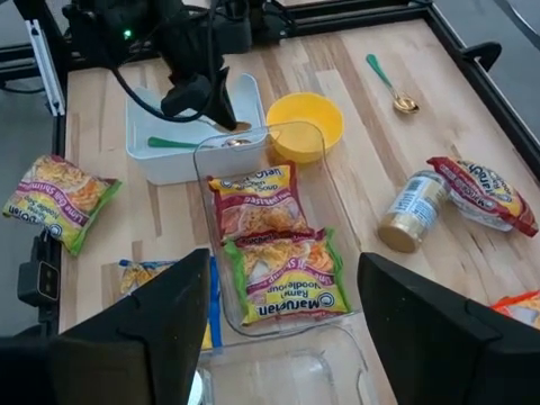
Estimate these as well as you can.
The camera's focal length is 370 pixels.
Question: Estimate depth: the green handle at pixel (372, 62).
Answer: 69.3 centimeters

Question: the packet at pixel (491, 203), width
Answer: 6.9 centimeters

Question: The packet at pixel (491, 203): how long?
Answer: 15.6 centimeters

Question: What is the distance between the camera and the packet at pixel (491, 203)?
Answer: 46.2 centimeters

